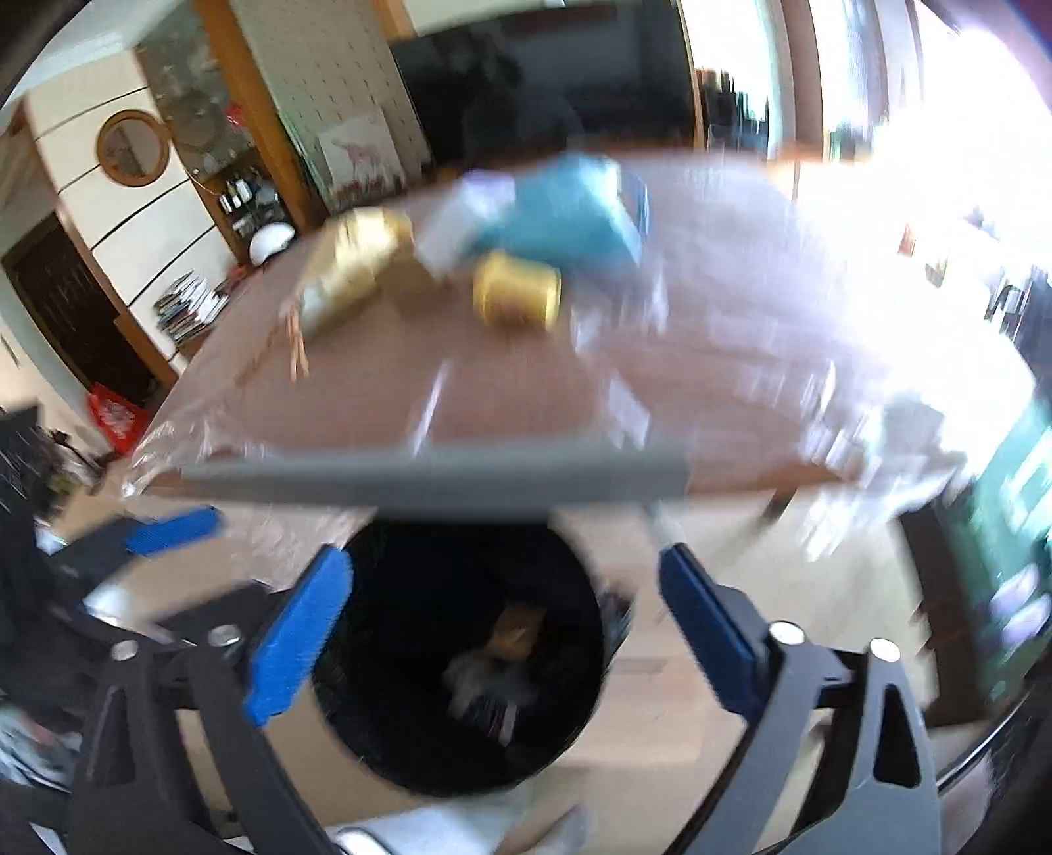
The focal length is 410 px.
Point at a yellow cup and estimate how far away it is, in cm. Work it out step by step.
Position in the image: (517, 296)
Endpoints: (472, 289), (561, 293)
Apparent span = sqrt((561 - 472)^2 + (293 - 289)^2) = 89 px
Actual span: about 5.1 cm
Depth = focal length * actual span / apparent span = 410 * 5.1 / 89 = 23.5 cm
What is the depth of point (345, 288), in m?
0.27
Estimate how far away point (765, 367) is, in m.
0.18
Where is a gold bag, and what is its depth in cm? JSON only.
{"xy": [356, 270], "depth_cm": 26.9}
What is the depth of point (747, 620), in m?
0.07
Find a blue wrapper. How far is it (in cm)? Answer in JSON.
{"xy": [566, 218], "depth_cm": 21.6}
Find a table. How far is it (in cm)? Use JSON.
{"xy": [526, 395], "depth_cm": 20.3}
